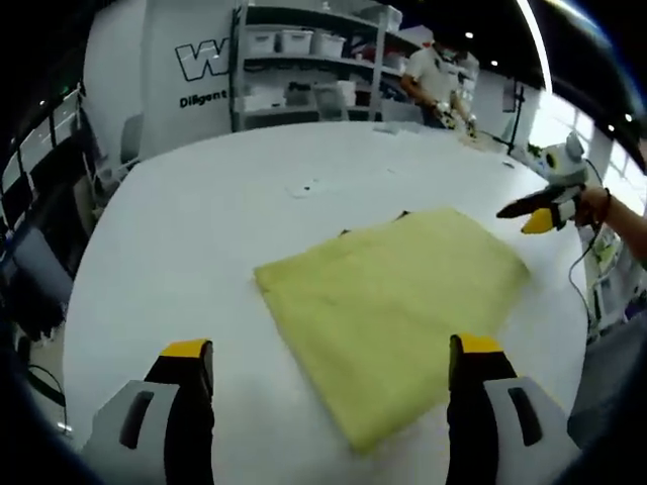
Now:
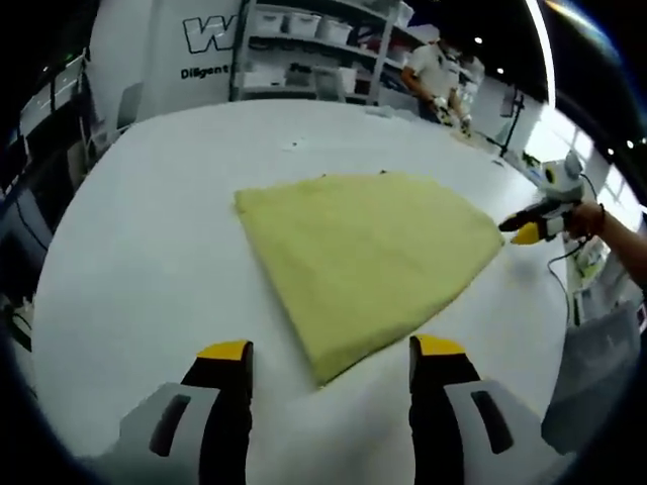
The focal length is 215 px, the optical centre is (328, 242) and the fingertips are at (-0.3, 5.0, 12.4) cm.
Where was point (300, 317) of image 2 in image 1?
[337, 402]
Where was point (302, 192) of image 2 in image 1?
[325, 258]
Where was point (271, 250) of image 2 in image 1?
[302, 335]
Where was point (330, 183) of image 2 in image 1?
[352, 242]
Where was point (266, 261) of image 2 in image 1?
[298, 349]
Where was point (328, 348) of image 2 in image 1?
[363, 426]
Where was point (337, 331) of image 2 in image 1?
[371, 411]
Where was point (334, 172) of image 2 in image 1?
[354, 224]
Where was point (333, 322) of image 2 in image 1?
[367, 403]
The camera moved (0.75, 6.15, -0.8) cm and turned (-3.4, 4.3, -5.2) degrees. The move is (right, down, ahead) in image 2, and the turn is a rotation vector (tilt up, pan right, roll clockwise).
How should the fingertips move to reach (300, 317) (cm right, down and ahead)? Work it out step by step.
Match in image 1: (337, 402)
Lens distortion: too large to triangulate
Estimated depth ≈ 14.4 cm
Right of the camera ≈ -1.9 cm
Down from the camera ≈ 5.3 cm
From the fingertips = (right, down, depth) - fingertips = (-1.9, 5.3, 14.4) - (-0.3, 5.0, 12.4) = (-1.6, 0.3, 2.0) cm
Between the fingers? no
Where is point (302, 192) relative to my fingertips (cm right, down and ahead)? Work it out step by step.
Match in image 1: (325, 258)
Lens distortion: small
Corrected for the turn = (325, 258) rotated by (3.4, -4.3, 5.2) degrees = (308, 244)
Disparity in y = 244 - 192 = 52 px
Pixels from centre = 244 - 242 = 2 px
Depth = (focal length · move down - pixels from centre · move ahead) / disparity = (215 · 6.15 - 2 · (-0.8)) / 52 = (1322.25 - (-1.6)) / 52 = 1323.85 / 52 = 25.5 cm
Right of the camera = (x - centre x) · depth / focal length = (302 - 328) · 25.5 / 215 = -3.1 cm
Down from the camera = (y - centre y) · depth / focal length = (192 - 242) · 25.5 / 215 = -5.9 cm
From the fingertips = (right, down, depth) - fingertips = (-3.1, -5.9, 25.5) - (-0.3, 5.0, 12.4) = (-2.8, -10.9, 13.1) cm
Between the fingers? no
